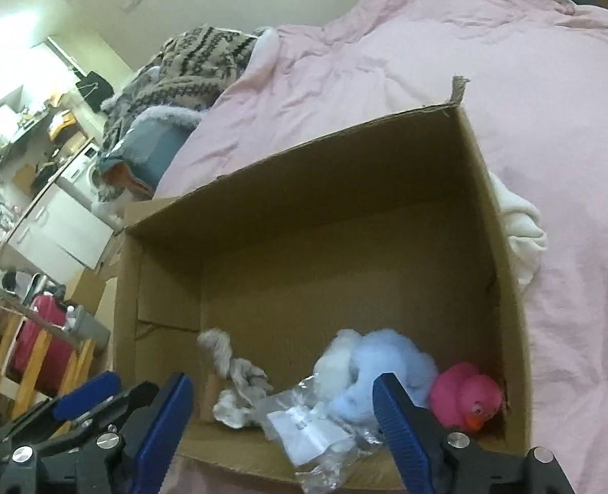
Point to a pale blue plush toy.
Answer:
[385,367]

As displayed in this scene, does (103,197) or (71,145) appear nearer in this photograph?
(103,197)

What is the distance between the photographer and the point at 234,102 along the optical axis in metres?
0.755

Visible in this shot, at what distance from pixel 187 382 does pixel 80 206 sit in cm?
296.7

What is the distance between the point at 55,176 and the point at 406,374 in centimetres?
308.5

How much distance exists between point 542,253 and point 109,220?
3.081m

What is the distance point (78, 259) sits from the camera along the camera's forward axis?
7.095ft

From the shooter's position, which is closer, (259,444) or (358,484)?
(358,484)

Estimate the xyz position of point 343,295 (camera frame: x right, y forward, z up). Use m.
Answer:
(0.032, 0.250, -0.039)

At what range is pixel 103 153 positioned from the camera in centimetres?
89.3

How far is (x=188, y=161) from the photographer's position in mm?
583

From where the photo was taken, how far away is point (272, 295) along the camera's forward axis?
28.3 cm

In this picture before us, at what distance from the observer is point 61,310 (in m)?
1.531

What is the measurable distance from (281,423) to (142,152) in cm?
59.2

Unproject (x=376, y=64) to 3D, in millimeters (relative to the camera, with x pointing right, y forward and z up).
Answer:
(196, 731, 496)

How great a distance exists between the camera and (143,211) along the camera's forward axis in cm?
27.5

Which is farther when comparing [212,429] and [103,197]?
[103,197]

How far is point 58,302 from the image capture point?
62.70 inches

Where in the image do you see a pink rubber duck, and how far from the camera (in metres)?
[467, 398], 0.144 metres

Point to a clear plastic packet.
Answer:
[313,434]
